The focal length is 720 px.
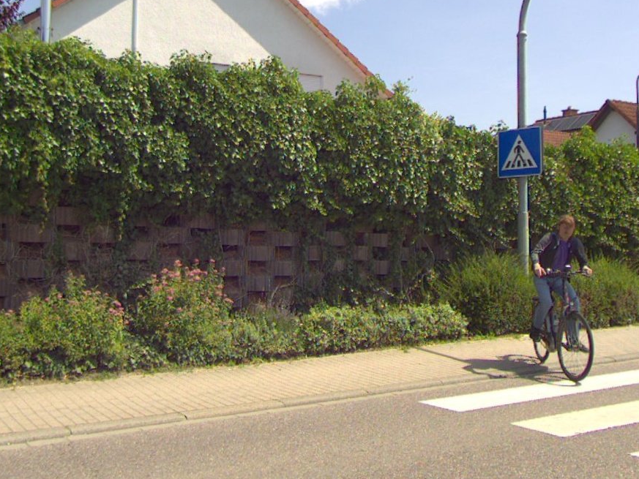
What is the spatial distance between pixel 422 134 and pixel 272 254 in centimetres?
297

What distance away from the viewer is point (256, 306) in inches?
378

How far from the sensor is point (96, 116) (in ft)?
26.5

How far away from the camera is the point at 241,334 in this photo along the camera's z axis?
28.2 feet

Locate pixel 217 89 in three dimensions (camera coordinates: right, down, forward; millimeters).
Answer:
(-1301, -1828, 8978)

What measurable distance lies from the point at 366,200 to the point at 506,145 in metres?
2.89

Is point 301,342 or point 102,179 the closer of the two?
point 102,179

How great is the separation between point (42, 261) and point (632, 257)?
11716 millimetres

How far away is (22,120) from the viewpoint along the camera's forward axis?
24.1ft

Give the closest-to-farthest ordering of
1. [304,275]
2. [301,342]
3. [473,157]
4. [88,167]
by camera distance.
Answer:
[88,167] → [301,342] → [304,275] → [473,157]

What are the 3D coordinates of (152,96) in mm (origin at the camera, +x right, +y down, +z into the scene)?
(-2061, -1686, 8659)

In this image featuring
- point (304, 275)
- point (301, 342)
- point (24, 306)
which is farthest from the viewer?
point (304, 275)

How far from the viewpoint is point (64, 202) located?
27.2 ft

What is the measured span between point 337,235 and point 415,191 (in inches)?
51.6

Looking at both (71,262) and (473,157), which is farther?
(473,157)

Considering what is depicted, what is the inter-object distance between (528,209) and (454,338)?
3546 mm

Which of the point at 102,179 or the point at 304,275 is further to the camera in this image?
the point at 304,275

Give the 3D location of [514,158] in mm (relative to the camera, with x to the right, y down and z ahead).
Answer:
(3093, -1261, 12012)

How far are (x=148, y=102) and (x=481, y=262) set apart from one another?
569 centimetres

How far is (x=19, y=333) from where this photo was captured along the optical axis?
7.06 metres

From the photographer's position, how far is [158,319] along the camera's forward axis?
8131 mm

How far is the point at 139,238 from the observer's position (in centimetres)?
890

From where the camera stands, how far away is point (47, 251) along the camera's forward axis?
8212 millimetres
